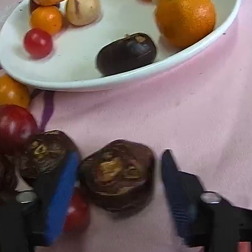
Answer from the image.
Euclidean pixel x=163, y=240–the small red fruit seen at x=78, y=210 (centimeters)	4.8
Euclidean pixel x=63, y=102–pixel x=158, y=205 (centimeters)	10.9
Euclidean pixel x=246, y=213–pixel x=65, y=240 (centimeters)	9.9
